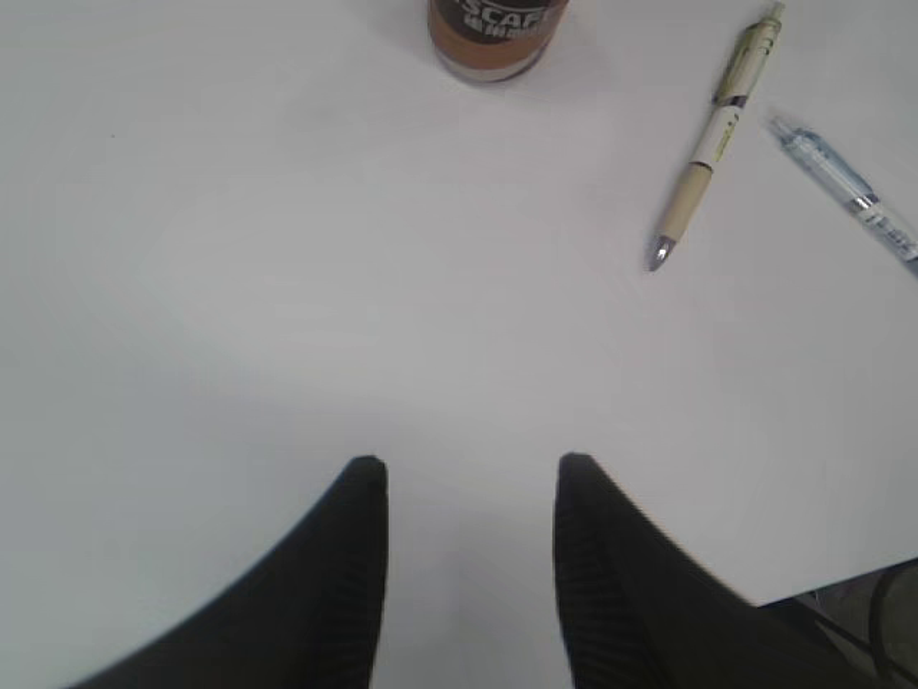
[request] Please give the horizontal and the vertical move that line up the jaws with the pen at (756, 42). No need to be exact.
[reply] 137 mm right; 74 mm up
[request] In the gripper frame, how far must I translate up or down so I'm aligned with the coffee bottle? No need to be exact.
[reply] 76 mm up
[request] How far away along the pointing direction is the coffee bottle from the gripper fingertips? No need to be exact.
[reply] 206 mm
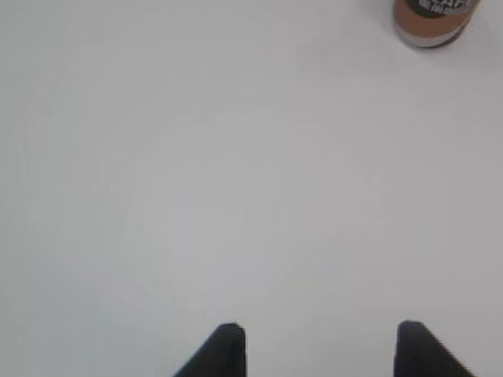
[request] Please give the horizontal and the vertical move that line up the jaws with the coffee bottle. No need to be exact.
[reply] 77 mm right; 76 mm up
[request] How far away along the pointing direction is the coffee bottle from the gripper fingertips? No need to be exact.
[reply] 286 mm
